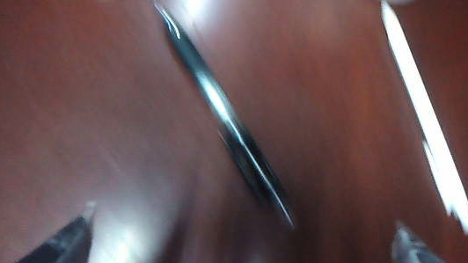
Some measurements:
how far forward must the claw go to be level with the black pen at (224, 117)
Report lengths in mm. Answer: Roughly 126 millimetres ahead of the tips.
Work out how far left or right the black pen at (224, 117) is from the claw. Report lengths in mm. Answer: It comes to 25 millimetres to the left.
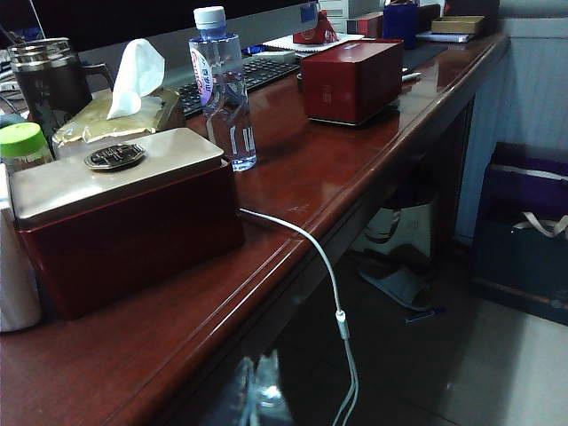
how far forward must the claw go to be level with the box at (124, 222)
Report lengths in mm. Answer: Roughly 187 millimetres ahead of the tips.
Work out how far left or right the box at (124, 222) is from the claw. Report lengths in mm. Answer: It comes to 117 millimetres to the left.
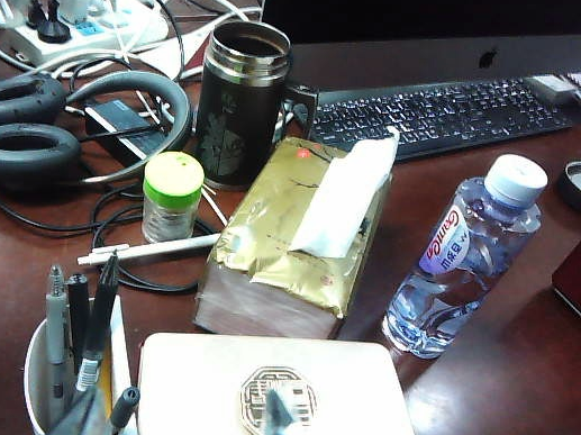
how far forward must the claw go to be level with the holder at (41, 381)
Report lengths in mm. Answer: Roughly 126 millimetres ahead of the tips.
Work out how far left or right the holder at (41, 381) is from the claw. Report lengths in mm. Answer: It comes to 97 millimetres to the left.
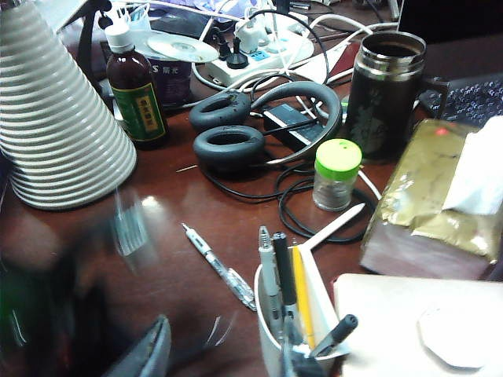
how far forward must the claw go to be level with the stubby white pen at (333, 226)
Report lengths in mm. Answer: Roughly 274 millimetres ahead of the tips.
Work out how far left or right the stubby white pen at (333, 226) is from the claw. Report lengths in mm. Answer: It comes to 94 millimetres to the right.
